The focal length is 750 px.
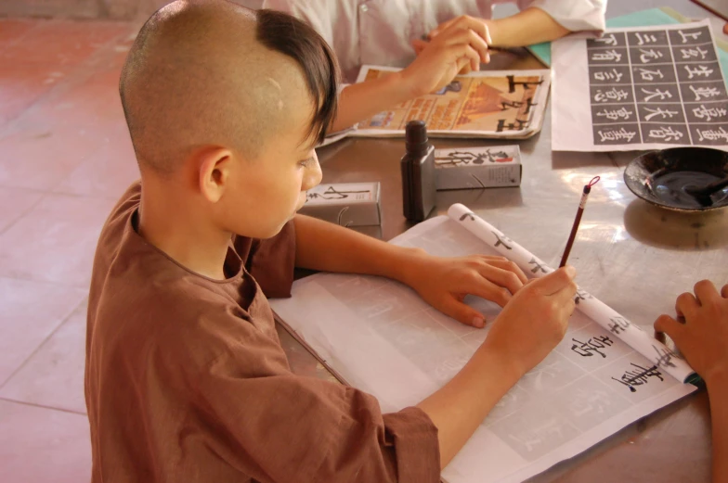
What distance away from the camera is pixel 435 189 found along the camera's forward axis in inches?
38.6

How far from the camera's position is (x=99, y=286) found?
0.75 metres

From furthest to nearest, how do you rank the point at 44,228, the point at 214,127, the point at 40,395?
the point at 44,228, the point at 40,395, the point at 214,127

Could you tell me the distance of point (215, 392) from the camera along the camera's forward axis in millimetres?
583

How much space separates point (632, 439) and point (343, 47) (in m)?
0.95

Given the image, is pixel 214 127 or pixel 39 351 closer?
pixel 214 127

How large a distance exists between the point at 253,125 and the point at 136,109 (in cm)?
10

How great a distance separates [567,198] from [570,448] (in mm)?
406

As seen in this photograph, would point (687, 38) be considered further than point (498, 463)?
Yes

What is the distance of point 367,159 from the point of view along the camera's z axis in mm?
1076

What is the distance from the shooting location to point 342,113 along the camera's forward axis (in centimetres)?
111

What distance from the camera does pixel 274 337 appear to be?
2.44 ft

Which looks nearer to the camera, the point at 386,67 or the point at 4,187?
the point at 386,67

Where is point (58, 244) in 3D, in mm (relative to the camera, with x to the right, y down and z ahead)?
(-848, 8, 2070)

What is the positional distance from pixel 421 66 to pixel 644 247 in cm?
46

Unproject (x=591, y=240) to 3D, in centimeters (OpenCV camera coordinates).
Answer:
(27, 0, 88)

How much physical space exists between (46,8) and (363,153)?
2900 millimetres

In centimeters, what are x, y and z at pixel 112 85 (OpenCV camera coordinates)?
(-95, -59, 284)

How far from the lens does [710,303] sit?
73cm

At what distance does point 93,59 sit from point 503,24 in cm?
222

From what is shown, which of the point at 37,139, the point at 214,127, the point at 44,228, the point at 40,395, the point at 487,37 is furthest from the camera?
the point at 37,139

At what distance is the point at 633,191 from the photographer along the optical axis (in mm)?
916

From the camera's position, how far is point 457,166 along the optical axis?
98 cm
